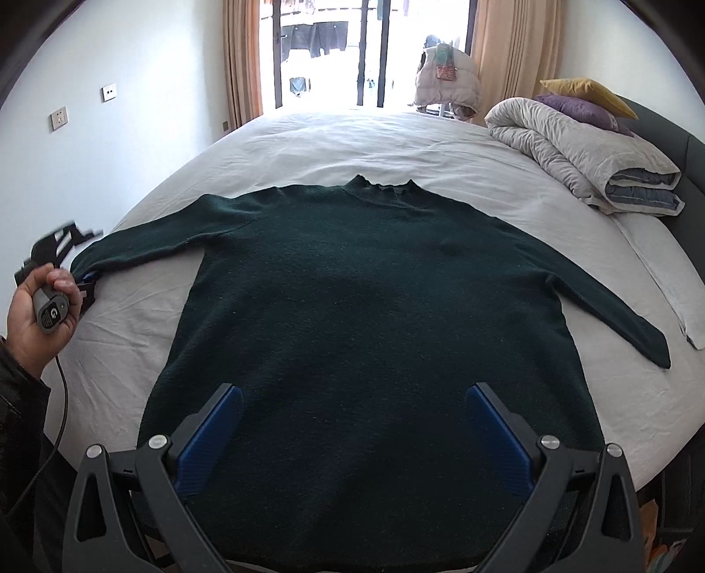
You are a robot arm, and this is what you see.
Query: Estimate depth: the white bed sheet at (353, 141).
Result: roughly 0.719 meters
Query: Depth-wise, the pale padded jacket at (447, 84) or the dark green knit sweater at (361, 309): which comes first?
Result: the dark green knit sweater
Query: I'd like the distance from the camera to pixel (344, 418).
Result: roughly 0.184 meters
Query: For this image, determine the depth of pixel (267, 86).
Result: roughly 1.730 meters
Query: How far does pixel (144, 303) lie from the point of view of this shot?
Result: roughly 0.243 meters
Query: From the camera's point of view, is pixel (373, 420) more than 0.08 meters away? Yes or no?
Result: yes
